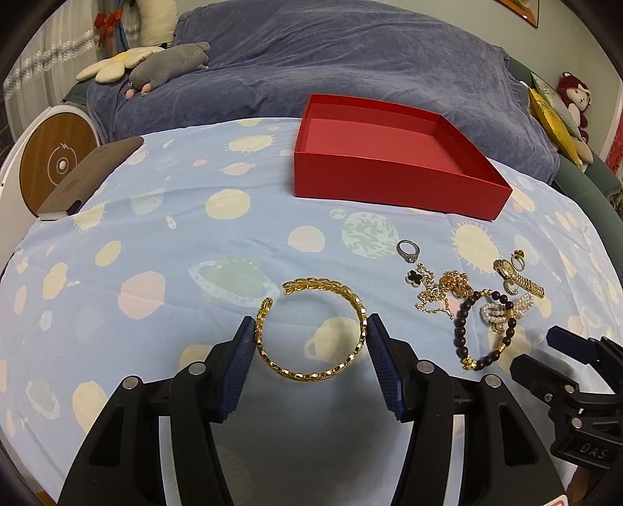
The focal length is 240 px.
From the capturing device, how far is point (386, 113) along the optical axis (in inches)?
13.68

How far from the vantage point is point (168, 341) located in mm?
134

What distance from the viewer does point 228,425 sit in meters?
0.107

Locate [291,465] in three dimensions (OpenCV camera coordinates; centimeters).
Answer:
(-1.1, 11.0, 9.6)

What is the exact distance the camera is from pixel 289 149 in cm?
28.9

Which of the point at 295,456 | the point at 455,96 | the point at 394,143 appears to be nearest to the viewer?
the point at 295,456

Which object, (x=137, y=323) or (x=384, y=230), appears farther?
(x=384, y=230)

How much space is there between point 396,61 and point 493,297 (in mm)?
1170

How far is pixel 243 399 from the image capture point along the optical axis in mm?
118

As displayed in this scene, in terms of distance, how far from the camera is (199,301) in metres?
0.155

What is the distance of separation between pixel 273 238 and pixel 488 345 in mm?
192

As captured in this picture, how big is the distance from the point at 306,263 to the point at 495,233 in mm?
220

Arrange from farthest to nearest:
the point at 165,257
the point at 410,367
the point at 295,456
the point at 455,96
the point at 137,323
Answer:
the point at 455,96
the point at 165,257
the point at 137,323
the point at 295,456
the point at 410,367

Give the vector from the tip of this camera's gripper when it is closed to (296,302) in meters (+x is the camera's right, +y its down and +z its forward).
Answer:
(-0.011, -0.008, 0.029)

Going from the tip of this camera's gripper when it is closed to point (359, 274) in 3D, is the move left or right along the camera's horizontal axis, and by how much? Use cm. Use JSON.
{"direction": "right", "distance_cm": 3.4}

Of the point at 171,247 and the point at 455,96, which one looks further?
the point at 455,96

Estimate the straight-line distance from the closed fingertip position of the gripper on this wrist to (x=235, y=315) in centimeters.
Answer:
5.4

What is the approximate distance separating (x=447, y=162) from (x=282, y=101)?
60.1cm

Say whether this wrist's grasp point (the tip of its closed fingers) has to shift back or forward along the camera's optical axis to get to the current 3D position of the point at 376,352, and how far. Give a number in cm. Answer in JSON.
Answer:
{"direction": "back", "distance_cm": 3.2}

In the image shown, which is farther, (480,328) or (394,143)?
(394,143)

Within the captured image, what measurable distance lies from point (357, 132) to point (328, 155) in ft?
0.648

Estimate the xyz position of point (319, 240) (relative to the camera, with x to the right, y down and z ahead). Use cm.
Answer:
(0.5, -1.7, 19.4)

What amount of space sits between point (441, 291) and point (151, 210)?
0.933 ft

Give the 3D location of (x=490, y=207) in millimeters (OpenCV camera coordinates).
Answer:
(199, -61, 213)

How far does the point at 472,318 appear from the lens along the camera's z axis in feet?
0.510

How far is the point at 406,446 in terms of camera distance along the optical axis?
0.102 m

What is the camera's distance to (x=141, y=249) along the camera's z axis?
17.9 cm
